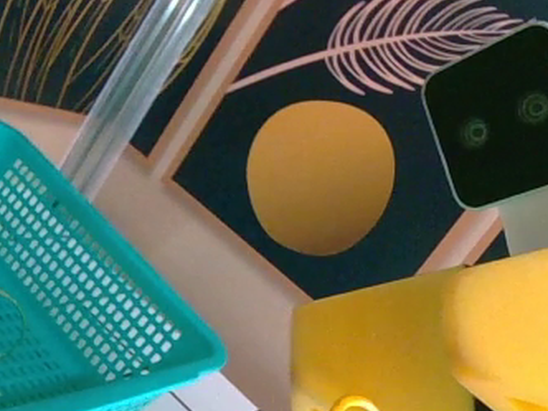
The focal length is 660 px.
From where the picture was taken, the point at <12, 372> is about 20 in away.
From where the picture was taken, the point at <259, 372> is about 30 in away.
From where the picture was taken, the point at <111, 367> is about 22 in away.
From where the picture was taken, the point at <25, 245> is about 24 in away.
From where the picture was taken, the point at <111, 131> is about 33 in away.
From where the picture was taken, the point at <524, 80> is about 7 in away.
